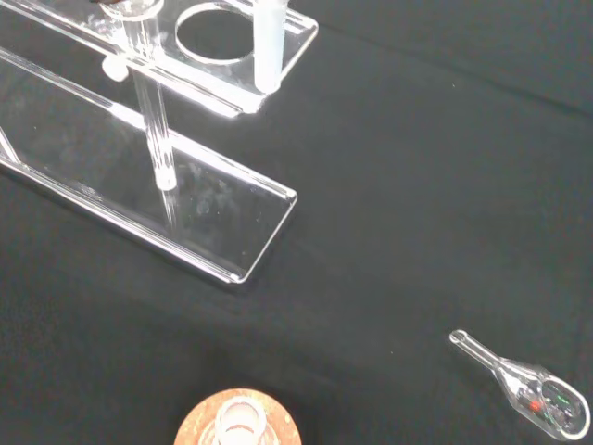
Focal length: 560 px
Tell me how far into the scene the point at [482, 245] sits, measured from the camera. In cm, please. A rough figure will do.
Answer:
47 cm.
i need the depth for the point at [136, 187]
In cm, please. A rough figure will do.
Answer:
46 cm.
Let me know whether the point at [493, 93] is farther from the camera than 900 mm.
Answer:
No.
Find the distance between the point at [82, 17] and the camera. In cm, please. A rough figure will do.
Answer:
30 cm.
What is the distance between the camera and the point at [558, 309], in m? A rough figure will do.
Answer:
0.45 m.
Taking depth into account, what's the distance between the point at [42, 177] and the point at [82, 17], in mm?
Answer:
197 mm.
